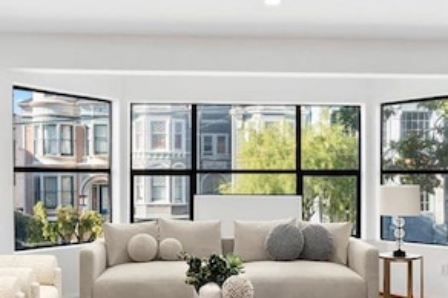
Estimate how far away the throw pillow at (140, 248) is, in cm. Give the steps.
Edge pixels: (126, 248), (158, 248)
Real size ~ 29.5 cm
Size in pixels = 158 - 126 = 32 px
Focal length ~ 610 px
Depth = focal length * real size / size in pixels = 610 * 29.5 / 32 = 562.3 cm
